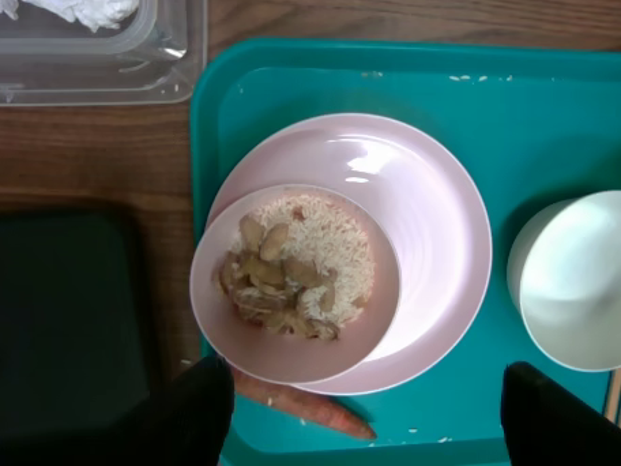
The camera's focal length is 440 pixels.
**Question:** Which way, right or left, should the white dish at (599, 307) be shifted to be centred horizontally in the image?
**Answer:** Left.

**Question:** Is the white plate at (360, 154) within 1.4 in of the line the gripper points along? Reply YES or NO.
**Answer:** YES.

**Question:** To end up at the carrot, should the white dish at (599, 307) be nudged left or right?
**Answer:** Left.

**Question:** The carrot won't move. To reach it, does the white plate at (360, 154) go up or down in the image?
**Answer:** Down.

